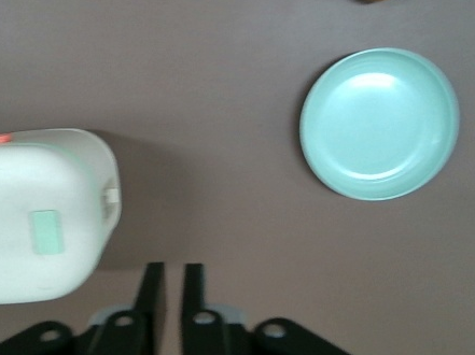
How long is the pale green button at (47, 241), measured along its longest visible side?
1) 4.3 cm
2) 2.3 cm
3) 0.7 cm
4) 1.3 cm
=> 1
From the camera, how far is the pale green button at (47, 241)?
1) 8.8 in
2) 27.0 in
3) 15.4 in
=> 3
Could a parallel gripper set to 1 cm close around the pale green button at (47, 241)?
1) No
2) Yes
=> 1
